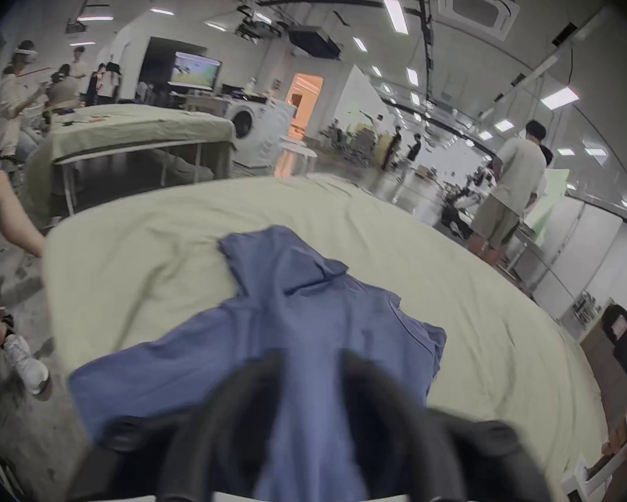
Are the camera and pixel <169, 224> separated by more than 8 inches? Yes.
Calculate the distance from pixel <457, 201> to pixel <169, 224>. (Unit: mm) 4361 millimetres.
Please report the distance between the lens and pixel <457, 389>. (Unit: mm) 230 millimetres.
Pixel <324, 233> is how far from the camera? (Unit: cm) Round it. 50 centimetres.
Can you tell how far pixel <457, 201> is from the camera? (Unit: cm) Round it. 345 centimetres.
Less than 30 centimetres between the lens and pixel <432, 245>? No.
